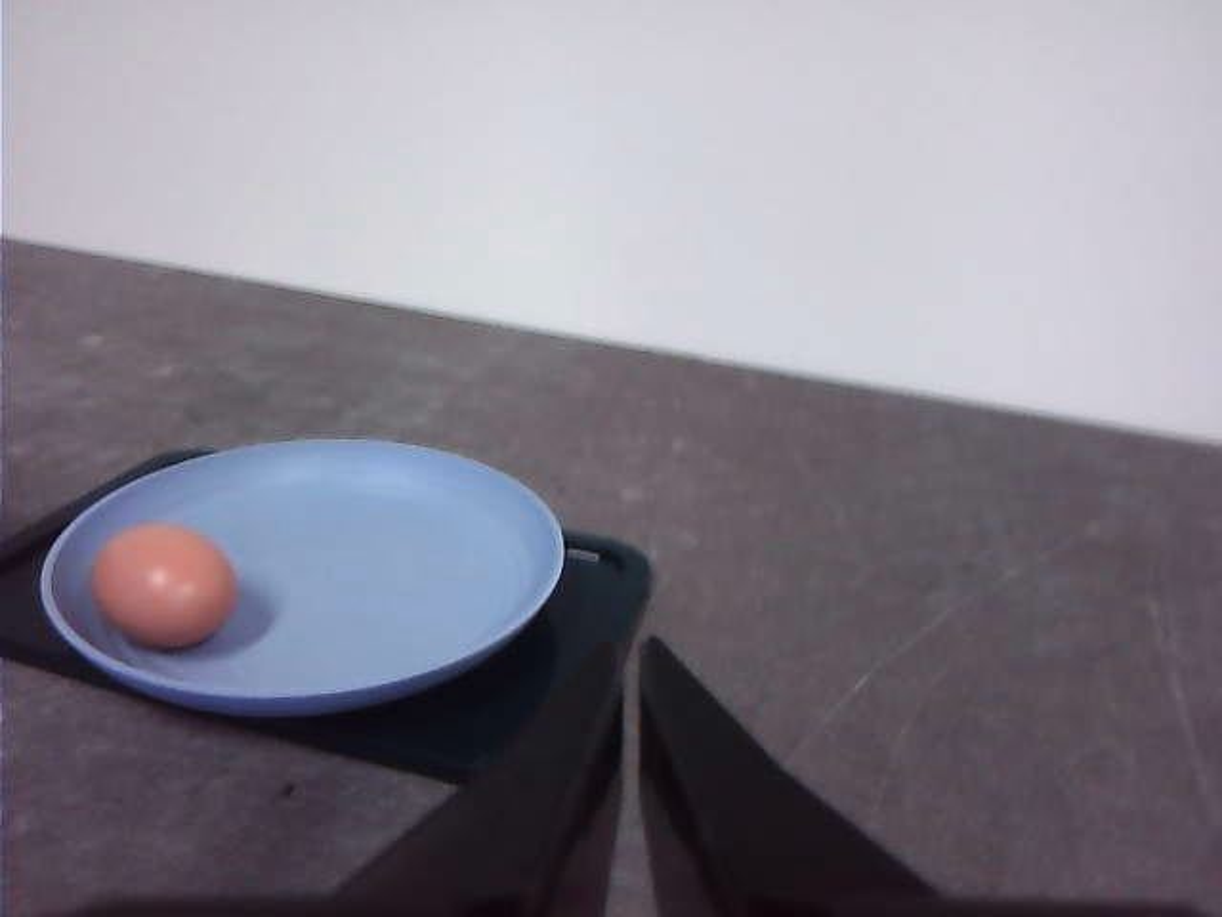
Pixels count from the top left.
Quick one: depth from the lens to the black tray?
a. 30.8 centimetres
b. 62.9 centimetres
a. 30.8 centimetres
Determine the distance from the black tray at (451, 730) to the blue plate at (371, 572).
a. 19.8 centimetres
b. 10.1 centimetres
b. 10.1 centimetres
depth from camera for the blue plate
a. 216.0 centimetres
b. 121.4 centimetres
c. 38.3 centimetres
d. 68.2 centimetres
c. 38.3 centimetres
